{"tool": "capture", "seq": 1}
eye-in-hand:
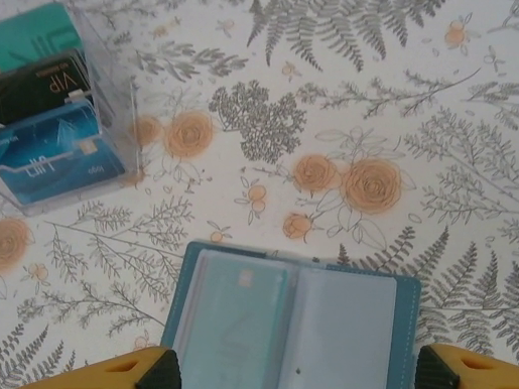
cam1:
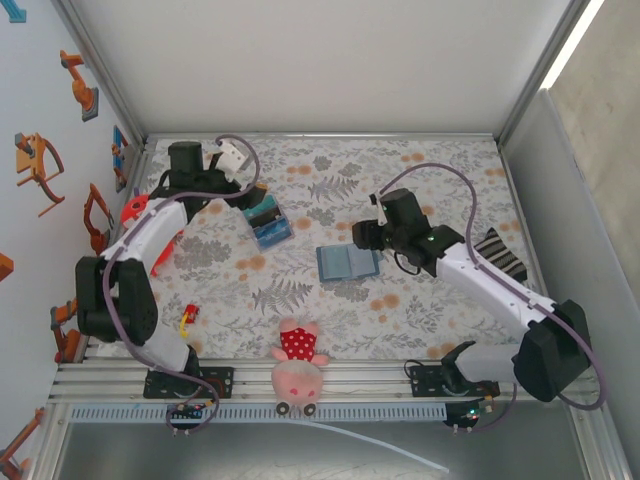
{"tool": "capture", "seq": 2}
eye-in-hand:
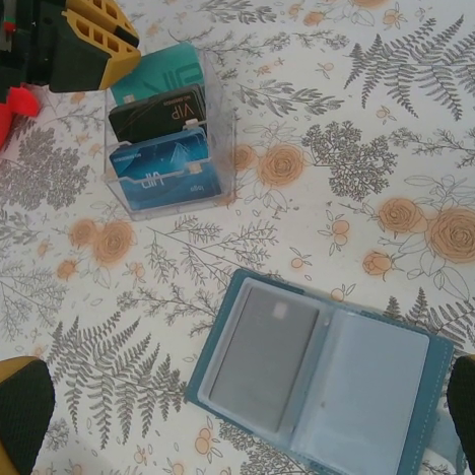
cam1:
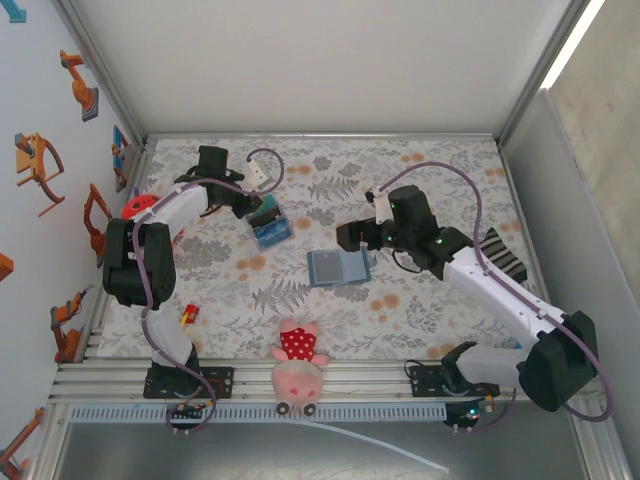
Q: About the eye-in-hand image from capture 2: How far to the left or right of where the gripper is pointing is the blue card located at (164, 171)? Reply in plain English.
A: My estimate is 0.072 m to the left.
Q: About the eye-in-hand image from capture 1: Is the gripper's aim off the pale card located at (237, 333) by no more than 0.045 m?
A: nope
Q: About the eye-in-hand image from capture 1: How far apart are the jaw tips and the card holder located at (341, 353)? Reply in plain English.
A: That's about 0.145 m.
